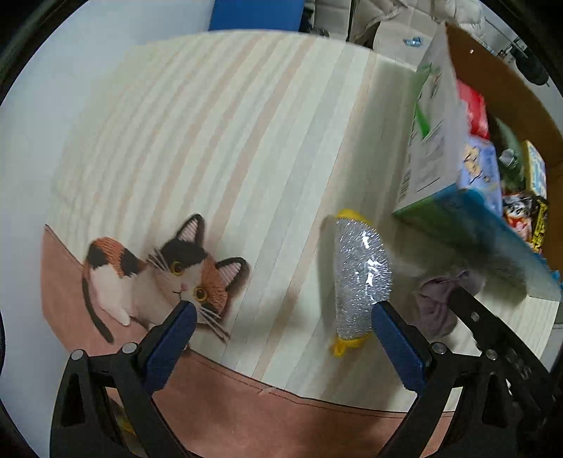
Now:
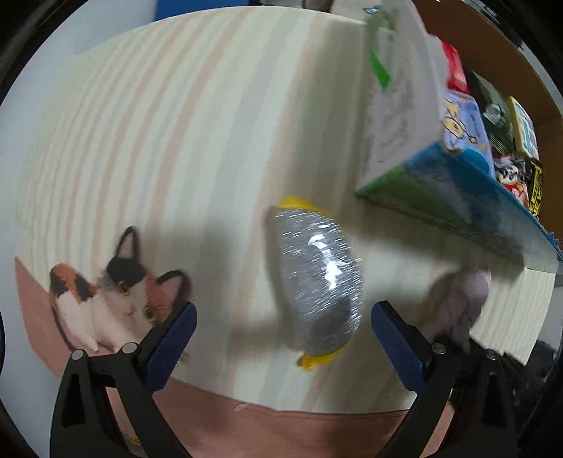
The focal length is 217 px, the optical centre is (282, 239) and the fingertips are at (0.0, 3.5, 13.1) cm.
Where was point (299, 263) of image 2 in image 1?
[349, 261]
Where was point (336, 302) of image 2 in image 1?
[372, 295]
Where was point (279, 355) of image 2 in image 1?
[315, 341]
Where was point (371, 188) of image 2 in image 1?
[405, 212]
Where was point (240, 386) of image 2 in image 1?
[272, 369]
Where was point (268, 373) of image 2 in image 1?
[301, 358]
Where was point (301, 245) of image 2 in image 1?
[352, 246]
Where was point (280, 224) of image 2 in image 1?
[338, 229]
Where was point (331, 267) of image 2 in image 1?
[371, 266]
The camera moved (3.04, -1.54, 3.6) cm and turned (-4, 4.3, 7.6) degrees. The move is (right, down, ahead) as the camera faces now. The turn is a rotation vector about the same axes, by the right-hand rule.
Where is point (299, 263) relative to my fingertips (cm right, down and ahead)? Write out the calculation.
Match in image 1: (349, 261)
Lens distortion: small
Corrected for the turn = (349, 261) rotated by (4, -4.3, -7.6) degrees = (333, 238)
Disparity in x = 333 − 299 = 34 px
Pixels from centre = 333 − 282 = 51 px
Depth = (focal length × move right − pixels from centre × move ahead) ÷ disparity = (217 × 3.04 − 51 × 3.6) ÷ 34 = (659.68 − 183.6) ÷ 34 = 476.08 ÷ 34 = 14.0 cm
Right of the camera = (x − centre x) × depth ÷ focal length = (299 − 282) × 14.0 ÷ 217 = 1.1 cm
Down from the camera = (y − centre y) × depth ÷ focal length = (263 − 239) × 14.0 ÷ 217 = 1.5 cm
Offset = (right, down, depth) − fingertips = (1.1, 1.5, 14.0) − (0.0, 3.5, 13.1) = (1.1, -2.0, 0.9) cm
Between the fingers? maybe
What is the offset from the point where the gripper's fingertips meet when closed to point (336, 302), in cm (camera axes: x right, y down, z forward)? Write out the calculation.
Match in image 1: (372, 295)
Lens distortion: small
Corrected for the turn = (372, 295) rotated by (4, -4.3, -7.6) degrees = (358, 267)
Disparity in y = 267 − 302 = -35 px
Pixels from centre = 267 − 239 = 28 px
Depth = (focal length × move down − pixels from centre × move ahead) ÷ disparity = (217 × (-1.54) − 28 × 3.6) ÷ (-35) = (-334.18 − 100.8) ÷ (-35) = -434.98 ÷ (-35) = 12.4 cm
Right of the camera ≈ 3.3 cm
Down from the camera ≈ 3.8 cm
Offset = (right, down, depth) − fingertips = (3.3, 3.8, 12.4) − (0.0, 3.5, 13.1) = (3.3, 0.3, -0.7) cm
Between the fingers? maybe
